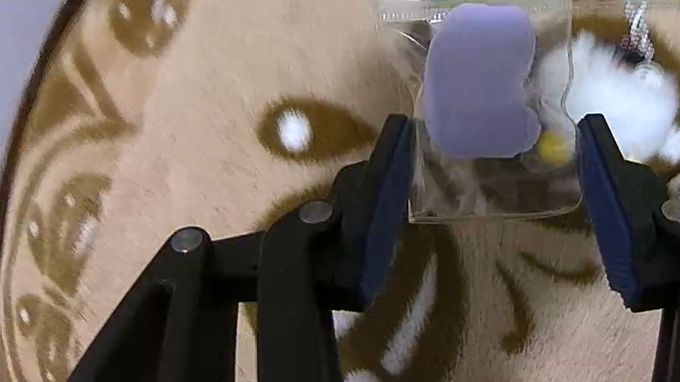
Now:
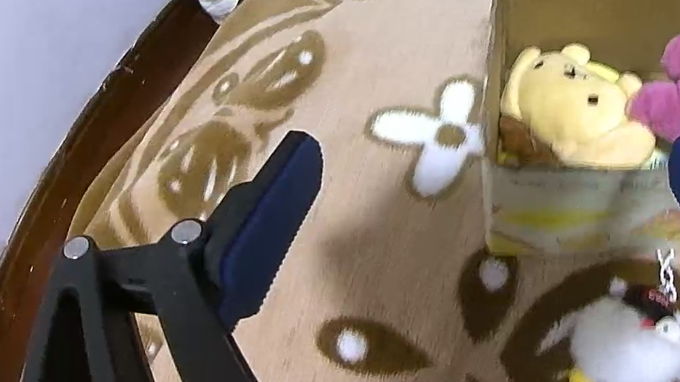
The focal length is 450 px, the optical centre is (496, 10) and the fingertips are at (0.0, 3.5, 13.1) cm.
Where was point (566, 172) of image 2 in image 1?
out of view
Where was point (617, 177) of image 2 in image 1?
out of view
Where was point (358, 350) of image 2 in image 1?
[301, 134]
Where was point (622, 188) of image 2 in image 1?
out of view
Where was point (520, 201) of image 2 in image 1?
out of view
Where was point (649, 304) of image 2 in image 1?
[621, 49]
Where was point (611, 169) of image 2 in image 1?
out of view
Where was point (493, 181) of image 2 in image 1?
out of view
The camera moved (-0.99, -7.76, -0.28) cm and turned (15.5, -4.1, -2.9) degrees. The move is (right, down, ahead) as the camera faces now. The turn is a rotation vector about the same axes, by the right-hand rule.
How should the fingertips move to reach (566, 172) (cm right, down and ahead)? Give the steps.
Match in image 1: out of view, so can't triangulate
Depth by eye ~ 15.3 cm
Right of the camera ~ 2.5 cm
Down from the camera ~ 5.8 cm
Offset = (right, down, depth) - fingertips = (2.5, 5.8, 15.3) - (0.0, 3.5, 13.1) = (2.5, 2.3, 2.2) cm
Between the fingers? no
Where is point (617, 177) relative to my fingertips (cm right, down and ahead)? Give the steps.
Match in image 1: out of view, so can't triangulate
Depth by eye ~ 15.4 cm
Right of the camera ~ 4.5 cm
Down from the camera ~ 6.2 cm
Offset = (right, down, depth) - fingertips = (4.5, 6.2, 15.4) - (0.0, 3.5, 13.1) = (4.5, 2.7, 2.3) cm
Between the fingers? no
